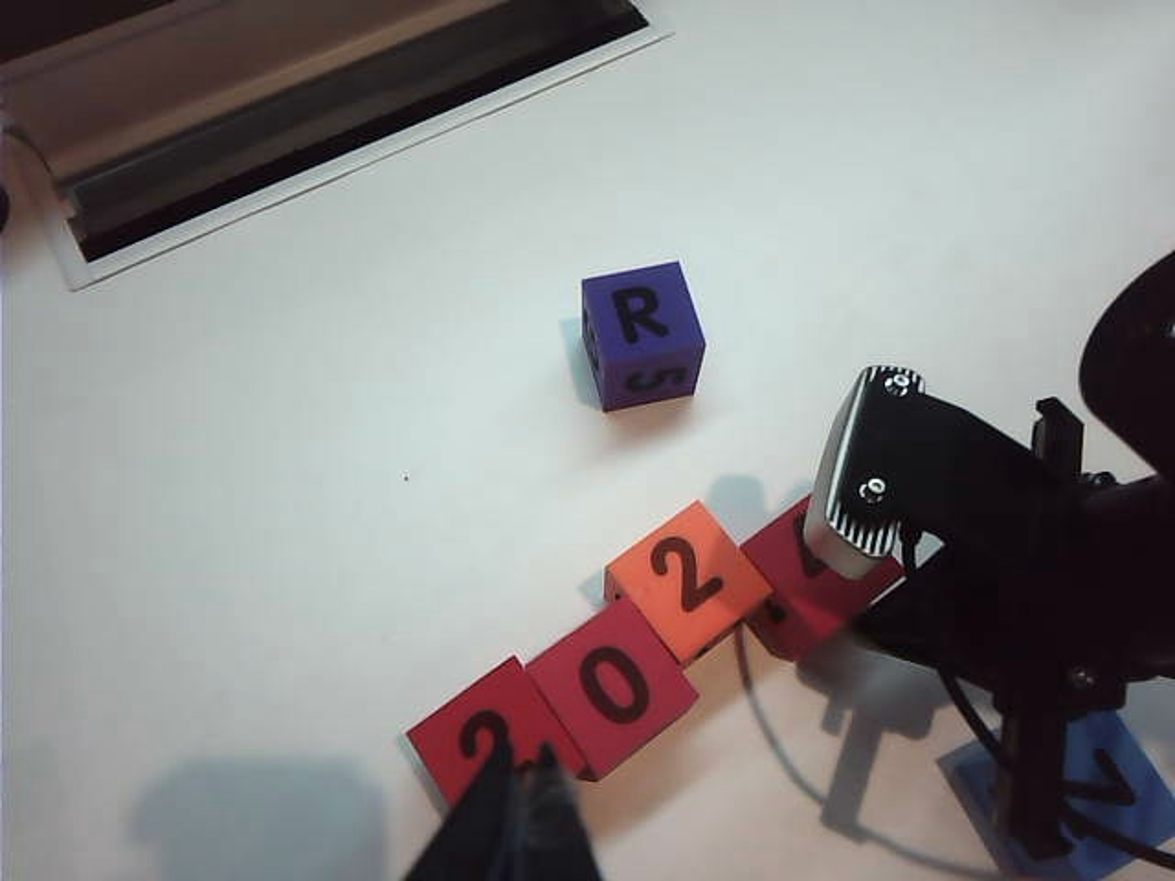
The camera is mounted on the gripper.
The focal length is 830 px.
Is the breadth of the orange block at (687,577) smaller than 20 mm?
no

How far is the red block at (503,705) to the blue block at (1148,821)?
247 mm

At what distance from the camera does the blue block at (1148,821) appear?
312 mm

